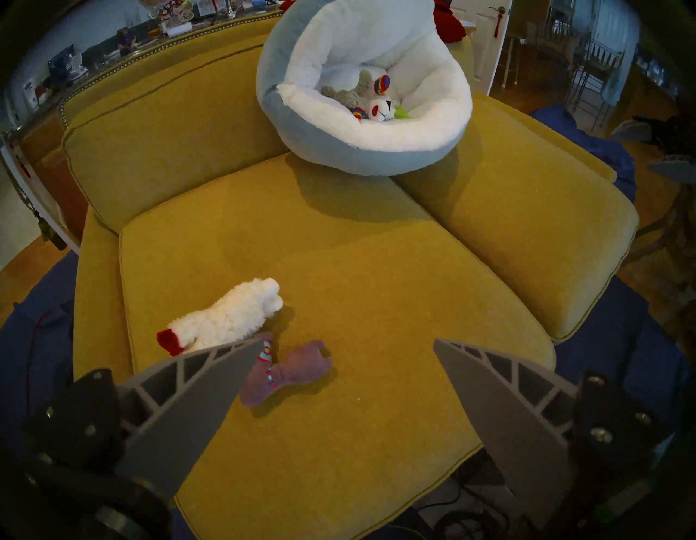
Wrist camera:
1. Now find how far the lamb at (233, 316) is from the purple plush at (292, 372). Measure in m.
0.097 m.
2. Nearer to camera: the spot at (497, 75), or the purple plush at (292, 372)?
The purple plush at (292, 372).
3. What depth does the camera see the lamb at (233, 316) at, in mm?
311 mm.
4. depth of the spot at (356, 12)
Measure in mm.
332 mm.
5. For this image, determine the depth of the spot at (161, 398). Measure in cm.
6.9 cm.
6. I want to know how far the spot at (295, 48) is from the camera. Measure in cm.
32.7 cm.
